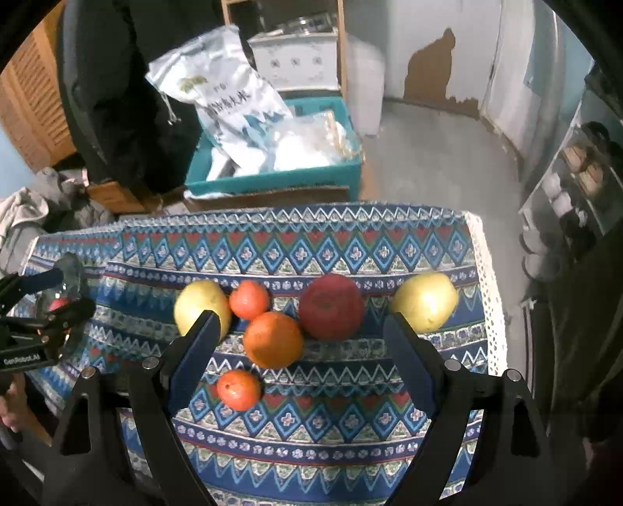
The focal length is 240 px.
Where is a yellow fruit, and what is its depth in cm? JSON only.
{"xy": [424, 301], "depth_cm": 21.2}
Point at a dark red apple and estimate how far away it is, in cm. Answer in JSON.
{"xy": [331, 307], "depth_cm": 22.7}
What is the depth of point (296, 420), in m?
0.219
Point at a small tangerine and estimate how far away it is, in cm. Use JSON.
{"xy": [238, 390], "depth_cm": 20.7}
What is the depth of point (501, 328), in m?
0.210
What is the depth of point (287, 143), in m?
0.443
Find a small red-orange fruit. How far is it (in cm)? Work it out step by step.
Pixel: (249, 299)
Edge pixels: (236, 315), (264, 286)
Size in the image = √((264 − 236)² + (315 − 286)²) = 40 px
Real size ≈ 4.6 cm
Distance = focal length × real size / size in the image = 240 × 4.6 / 40 = 27.6 cm
